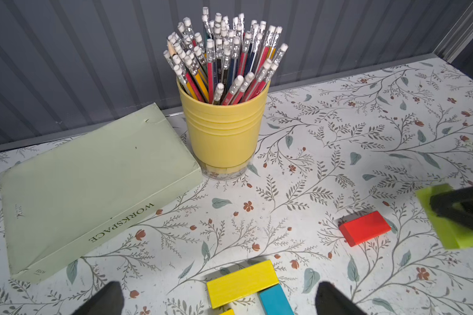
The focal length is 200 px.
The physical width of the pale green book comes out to 0.179 m.
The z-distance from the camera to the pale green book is 0.307 m.
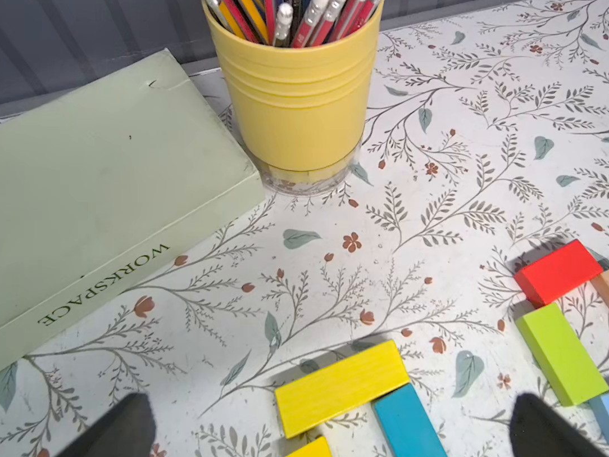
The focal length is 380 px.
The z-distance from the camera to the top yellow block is 0.256 m.
